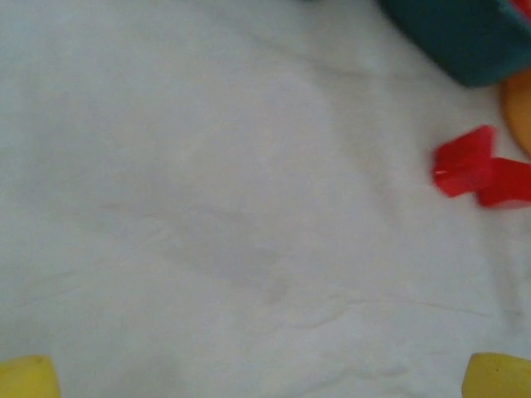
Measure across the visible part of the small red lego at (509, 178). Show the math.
Physical span: about 3.5 cm
Edges: (509, 159), (509, 208)
Span in the image = 208 - 159 = 49 px
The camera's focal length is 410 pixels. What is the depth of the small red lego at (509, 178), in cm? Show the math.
Distance from the camera = focal length * physical span / span in the image = 410 * 3.5 / 49 = 29.3 cm
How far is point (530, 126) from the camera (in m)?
0.337
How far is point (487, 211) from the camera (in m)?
0.302
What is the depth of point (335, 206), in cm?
22.1
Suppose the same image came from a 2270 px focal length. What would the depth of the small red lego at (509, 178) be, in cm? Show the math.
Distance from the camera = focal length * physical span / span in the image = 2270 * 3.5 / 49 = 162.1 cm
